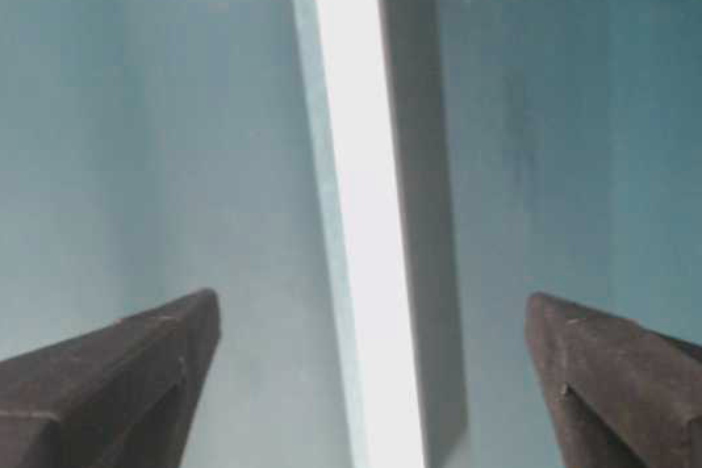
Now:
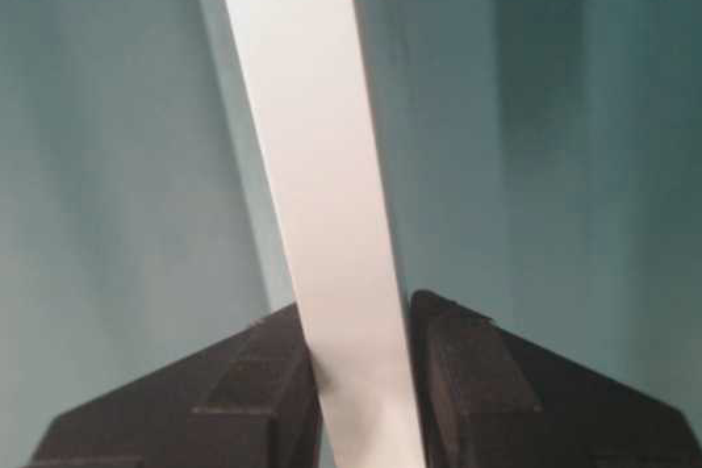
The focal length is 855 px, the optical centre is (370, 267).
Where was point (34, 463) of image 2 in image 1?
on the gripper
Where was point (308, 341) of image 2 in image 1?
moved
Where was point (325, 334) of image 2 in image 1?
moved
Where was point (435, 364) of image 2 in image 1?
on the gripper
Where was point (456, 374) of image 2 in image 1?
on the gripper
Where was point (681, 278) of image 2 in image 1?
out of view
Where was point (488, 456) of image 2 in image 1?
on the gripper
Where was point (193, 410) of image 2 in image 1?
on the gripper
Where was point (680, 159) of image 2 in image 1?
out of view
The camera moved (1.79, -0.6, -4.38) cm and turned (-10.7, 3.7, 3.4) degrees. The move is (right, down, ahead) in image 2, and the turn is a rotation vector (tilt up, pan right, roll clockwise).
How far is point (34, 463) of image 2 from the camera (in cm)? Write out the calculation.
Same point in image 1: it moves with the camera, so can't triangulate
Depth ≈ 8.0 cm
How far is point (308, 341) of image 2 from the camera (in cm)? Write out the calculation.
Same point in image 1: it moved, so can't triangulate
Depth ≈ 11.8 cm
